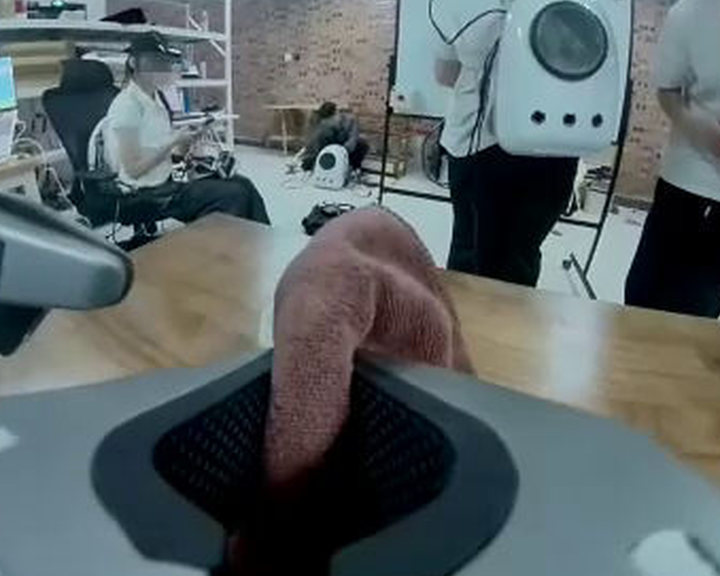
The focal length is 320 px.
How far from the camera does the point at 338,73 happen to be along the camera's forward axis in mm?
3525

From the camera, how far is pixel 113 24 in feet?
4.058

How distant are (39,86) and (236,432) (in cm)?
235.8

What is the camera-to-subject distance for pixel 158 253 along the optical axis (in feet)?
1.301

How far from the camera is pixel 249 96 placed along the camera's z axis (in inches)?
163.51

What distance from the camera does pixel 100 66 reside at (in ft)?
3.417

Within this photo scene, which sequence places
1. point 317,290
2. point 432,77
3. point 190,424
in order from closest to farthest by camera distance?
point 190,424, point 317,290, point 432,77

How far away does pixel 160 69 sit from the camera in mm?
1018

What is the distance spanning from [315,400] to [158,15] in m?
5.301

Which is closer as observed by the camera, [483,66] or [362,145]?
[483,66]

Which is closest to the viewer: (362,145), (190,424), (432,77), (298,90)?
(190,424)

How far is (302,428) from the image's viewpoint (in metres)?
0.095

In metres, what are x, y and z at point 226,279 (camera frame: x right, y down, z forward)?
(-0.161, -0.005, 0.373)

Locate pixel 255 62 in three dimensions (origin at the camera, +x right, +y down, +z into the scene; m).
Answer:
(-1.544, -3.351, 3.846)

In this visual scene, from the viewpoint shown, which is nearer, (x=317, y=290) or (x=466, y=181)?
(x=317, y=290)

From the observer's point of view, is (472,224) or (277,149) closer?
(472,224)

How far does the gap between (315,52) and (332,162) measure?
2.079 meters

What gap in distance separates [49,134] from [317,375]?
2.818 metres

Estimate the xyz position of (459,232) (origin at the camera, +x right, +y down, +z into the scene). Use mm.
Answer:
(355, -183, 1120)

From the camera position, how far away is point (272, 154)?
13.226 feet

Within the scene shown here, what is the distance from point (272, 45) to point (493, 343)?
5.006 metres

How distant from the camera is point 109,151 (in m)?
1.022

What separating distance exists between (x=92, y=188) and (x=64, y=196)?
1.184 m
